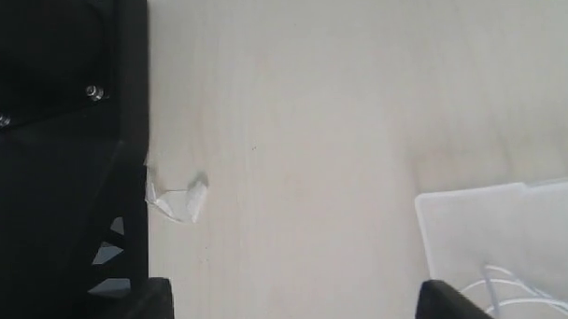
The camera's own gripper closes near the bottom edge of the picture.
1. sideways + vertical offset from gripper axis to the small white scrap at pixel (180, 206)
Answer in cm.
6.4 centimetres to the left, 3.3 centimetres down
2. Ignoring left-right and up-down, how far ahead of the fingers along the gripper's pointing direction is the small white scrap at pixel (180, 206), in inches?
approx. 5.7 inches
